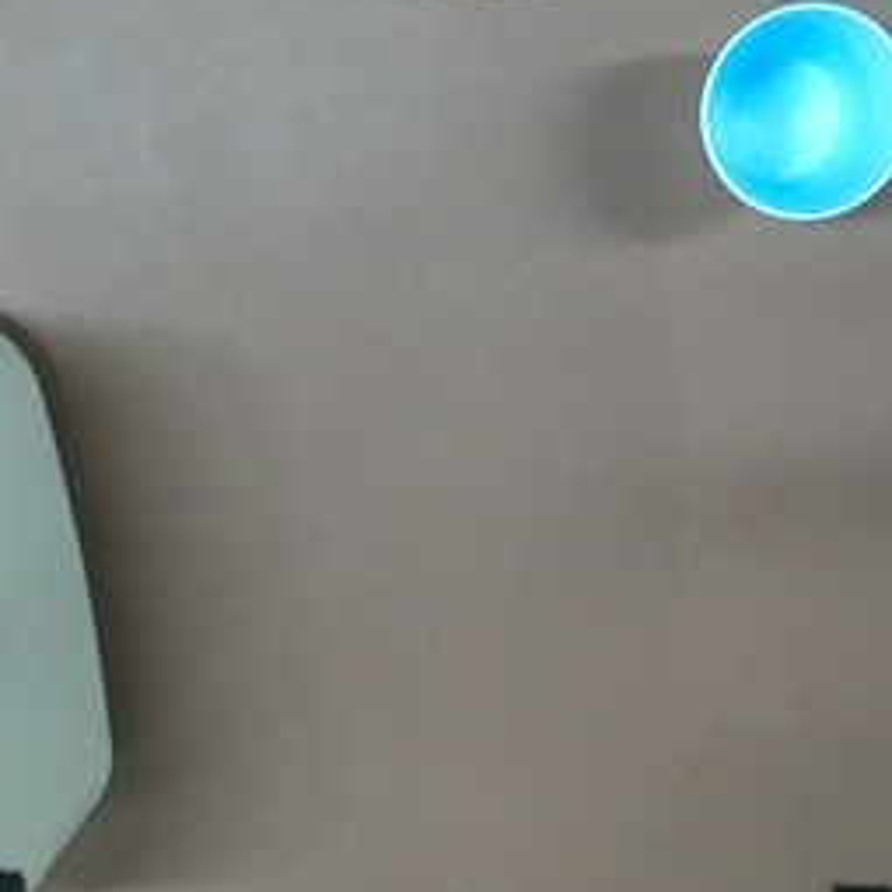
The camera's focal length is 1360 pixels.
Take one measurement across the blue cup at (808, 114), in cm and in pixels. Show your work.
Physical size ≈ 7.8 cm
Edges: (808, 5), (808, 218)
Apparent size = 218 − 5 = 213 px
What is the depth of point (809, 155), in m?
0.56
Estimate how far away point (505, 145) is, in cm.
57.8
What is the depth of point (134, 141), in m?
0.58
